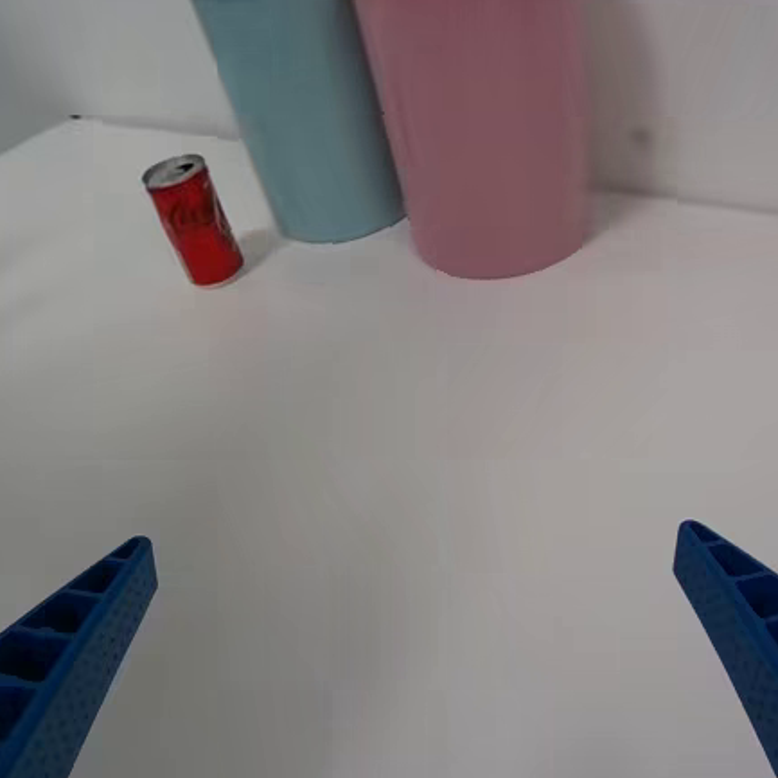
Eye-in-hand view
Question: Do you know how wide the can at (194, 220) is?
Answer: About 50 mm

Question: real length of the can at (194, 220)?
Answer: About 113 mm

